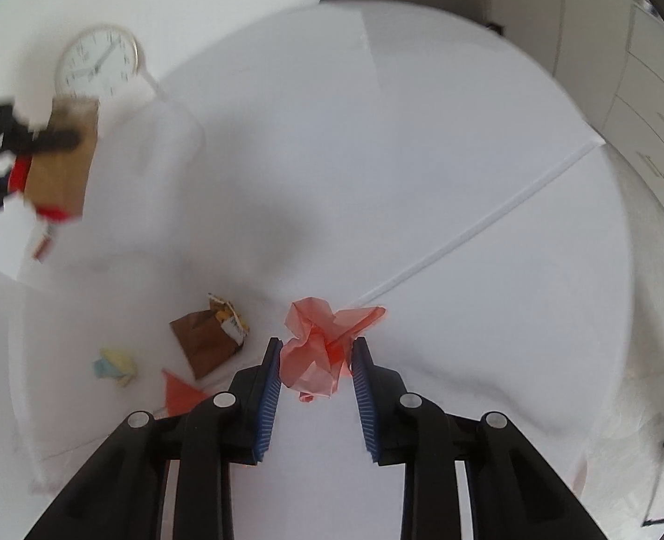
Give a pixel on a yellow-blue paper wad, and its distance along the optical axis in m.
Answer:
(116, 365), 0.205 m

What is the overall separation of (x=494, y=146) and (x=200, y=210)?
0.970 ft

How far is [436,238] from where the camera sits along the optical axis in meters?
0.198

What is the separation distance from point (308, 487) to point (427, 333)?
130mm

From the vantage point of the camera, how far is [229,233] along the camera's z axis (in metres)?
0.247

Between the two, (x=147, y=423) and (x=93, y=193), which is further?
(x=93, y=193)

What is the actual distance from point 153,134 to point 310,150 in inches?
13.73

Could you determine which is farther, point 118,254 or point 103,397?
point 118,254

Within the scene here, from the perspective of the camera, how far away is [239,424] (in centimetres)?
7.0

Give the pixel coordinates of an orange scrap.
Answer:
(182, 395)

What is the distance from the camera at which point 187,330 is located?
19.9cm

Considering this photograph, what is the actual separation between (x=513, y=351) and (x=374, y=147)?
204mm

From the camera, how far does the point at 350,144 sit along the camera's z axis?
0.254m

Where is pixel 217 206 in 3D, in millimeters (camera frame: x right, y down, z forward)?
(-114, -64, 265)

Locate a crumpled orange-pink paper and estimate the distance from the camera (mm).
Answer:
[317,350], 124 mm

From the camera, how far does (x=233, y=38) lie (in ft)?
1.737

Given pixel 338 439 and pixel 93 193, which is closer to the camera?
pixel 338 439

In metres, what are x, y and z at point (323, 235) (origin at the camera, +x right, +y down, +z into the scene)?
(-0.007, -0.026, 0.221)

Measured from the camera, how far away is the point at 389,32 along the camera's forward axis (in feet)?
1.161

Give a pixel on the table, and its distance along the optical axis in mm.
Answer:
(457, 200), 205 mm

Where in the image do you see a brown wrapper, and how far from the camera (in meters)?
(207, 341), 0.196 meters

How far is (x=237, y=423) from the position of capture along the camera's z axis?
0.070 metres
